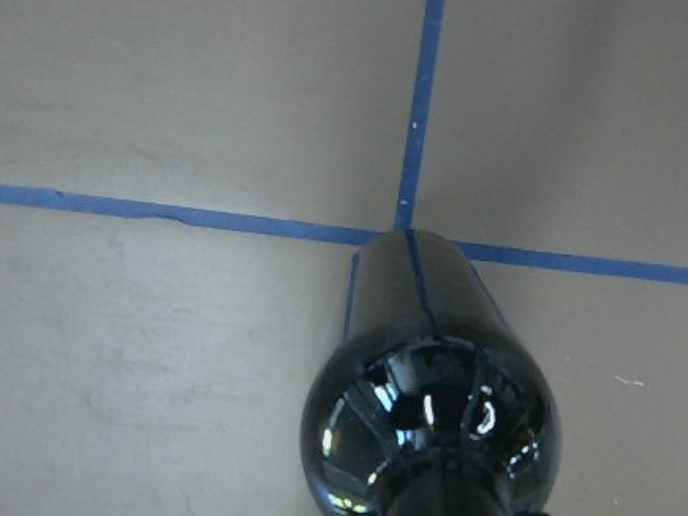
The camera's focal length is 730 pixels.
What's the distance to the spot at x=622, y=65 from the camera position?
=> About 40 cm
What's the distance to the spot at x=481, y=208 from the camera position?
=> About 42 cm
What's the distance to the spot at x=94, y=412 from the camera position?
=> About 44 cm
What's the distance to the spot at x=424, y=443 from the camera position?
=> About 17 cm
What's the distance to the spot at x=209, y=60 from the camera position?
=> About 40 cm
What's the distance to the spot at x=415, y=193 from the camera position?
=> About 42 cm
